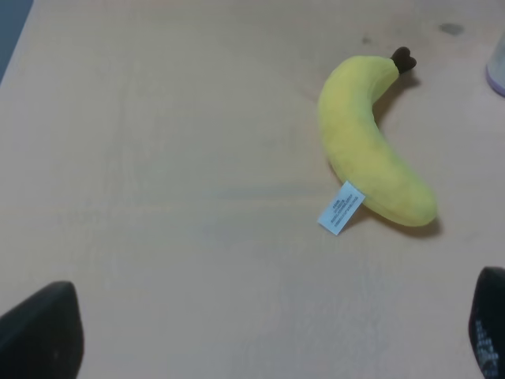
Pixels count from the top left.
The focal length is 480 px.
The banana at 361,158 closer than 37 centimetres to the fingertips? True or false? True
